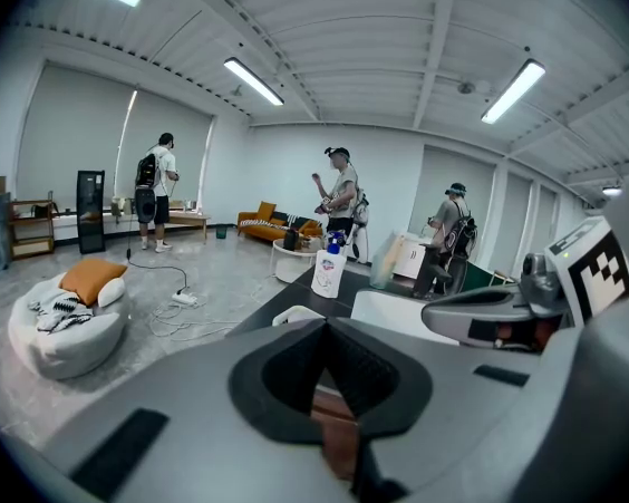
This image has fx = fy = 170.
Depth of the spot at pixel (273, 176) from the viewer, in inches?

135.2 in from the camera.

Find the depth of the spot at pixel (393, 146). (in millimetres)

The camera is 2528 mm from the spot at pixel (393, 146).

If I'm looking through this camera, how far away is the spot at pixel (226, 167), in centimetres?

Estimated at 325.7 cm.

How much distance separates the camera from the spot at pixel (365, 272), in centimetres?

Around 273.9 cm.

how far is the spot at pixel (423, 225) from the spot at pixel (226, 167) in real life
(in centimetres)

approx 422.6 cm

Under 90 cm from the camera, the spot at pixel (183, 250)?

No

